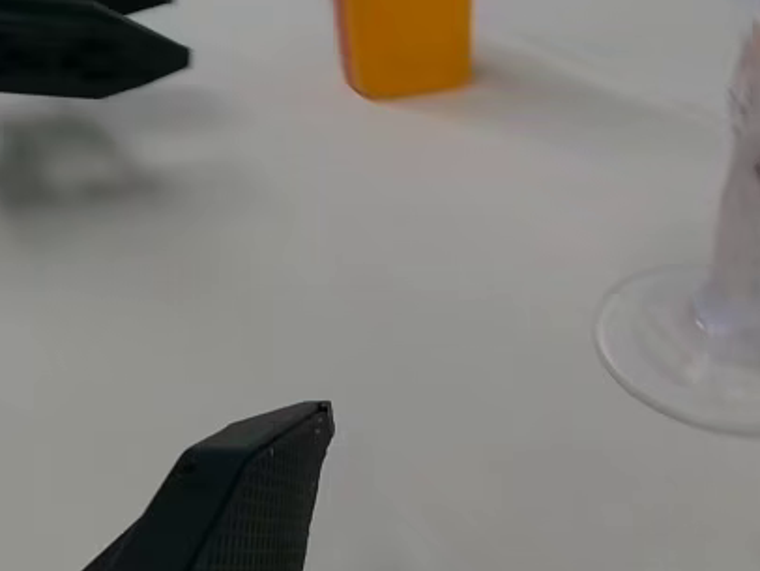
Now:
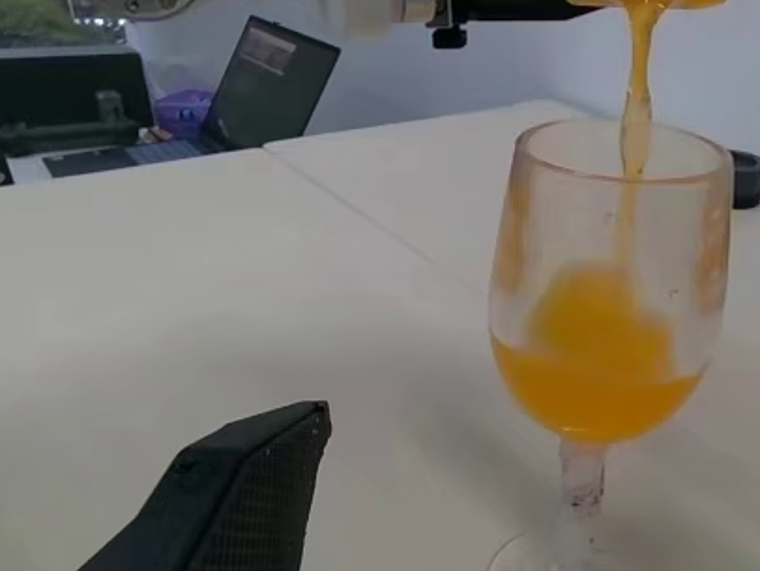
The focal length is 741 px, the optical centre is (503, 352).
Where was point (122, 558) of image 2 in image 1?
on the gripper
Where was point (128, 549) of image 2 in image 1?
on the gripper
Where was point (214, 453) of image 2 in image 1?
on the gripper
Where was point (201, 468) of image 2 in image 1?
on the gripper
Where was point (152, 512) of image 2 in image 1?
on the gripper
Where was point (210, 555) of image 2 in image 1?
on the gripper
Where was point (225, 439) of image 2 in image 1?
on the gripper
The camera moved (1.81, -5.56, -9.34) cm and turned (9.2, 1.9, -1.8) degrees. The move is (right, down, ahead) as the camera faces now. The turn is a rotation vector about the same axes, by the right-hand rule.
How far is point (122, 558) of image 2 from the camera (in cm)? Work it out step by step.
In image 1: it moves with the camera, so can't triangulate
Depth ≈ 6.3 cm
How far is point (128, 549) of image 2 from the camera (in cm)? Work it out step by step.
In image 1: it moves with the camera, so can't triangulate
Depth ≈ 6.4 cm
